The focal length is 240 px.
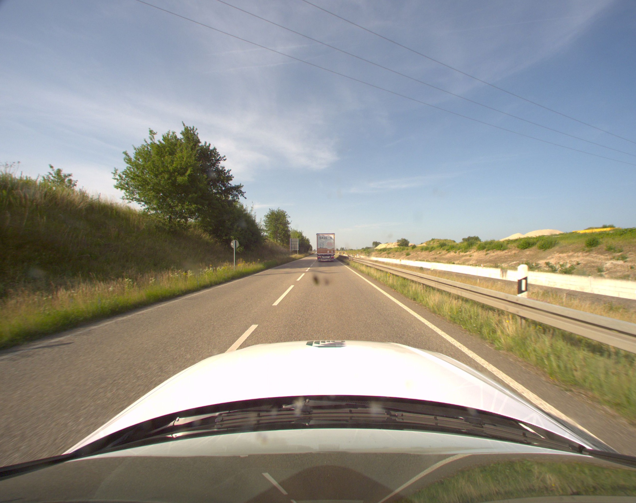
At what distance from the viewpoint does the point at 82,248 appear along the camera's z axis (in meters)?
10.4

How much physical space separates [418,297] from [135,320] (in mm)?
7342

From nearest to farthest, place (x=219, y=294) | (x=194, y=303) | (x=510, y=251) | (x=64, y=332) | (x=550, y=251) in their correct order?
(x=64, y=332)
(x=194, y=303)
(x=219, y=294)
(x=550, y=251)
(x=510, y=251)

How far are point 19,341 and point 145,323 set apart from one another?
184 cm

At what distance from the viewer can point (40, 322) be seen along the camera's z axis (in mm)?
4785

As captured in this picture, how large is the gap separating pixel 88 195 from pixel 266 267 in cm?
1303

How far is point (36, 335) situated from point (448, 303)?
28.1 feet

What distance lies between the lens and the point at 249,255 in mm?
30691

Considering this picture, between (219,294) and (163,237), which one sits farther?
(163,237)

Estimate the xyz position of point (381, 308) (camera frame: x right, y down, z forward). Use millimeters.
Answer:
(1546, 1513, 6270)

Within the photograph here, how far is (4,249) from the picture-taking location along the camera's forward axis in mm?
7900

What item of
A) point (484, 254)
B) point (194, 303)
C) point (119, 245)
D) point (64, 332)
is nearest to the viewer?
point (64, 332)

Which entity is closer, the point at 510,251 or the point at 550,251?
the point at 550,251

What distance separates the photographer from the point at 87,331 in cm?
501

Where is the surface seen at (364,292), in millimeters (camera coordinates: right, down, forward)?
(1532, 1538, 8792)

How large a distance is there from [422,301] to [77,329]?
26.9 feet

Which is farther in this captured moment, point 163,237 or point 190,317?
point 163,237

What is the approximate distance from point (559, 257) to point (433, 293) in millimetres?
57218

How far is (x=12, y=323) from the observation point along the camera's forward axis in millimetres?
4463

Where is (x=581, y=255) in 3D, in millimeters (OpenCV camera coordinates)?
(45364, 992, 41659)

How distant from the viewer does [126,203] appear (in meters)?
16.6

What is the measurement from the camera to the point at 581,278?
28.9 metres

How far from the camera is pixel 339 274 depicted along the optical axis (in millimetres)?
15824
